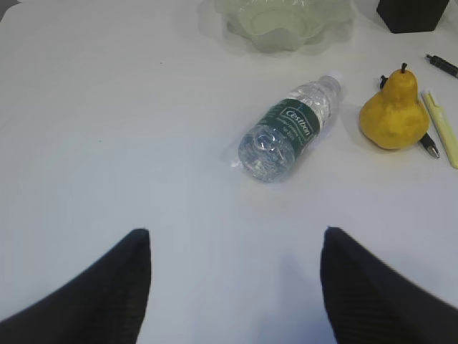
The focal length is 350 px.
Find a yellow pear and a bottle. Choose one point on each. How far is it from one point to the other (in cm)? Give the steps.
Yellow pear: at (393, 117), depth ≈ 38.8 cm
Bottle: at (270, 148), depth ≈ 36.3 cm
Difference in the image plane ≈ 14.2 cm
Depth difference = 38.8 − 36.3 = 2.5 cm
Distance = √(difference in the image plane² + depth difference²) = √(14.2² + 2.5²) = 14.4 cm
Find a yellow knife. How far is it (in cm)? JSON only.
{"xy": [436, 111], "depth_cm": 45.4}
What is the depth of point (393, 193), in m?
0.39
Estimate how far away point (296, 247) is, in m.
0.35
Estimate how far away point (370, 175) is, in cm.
40.5
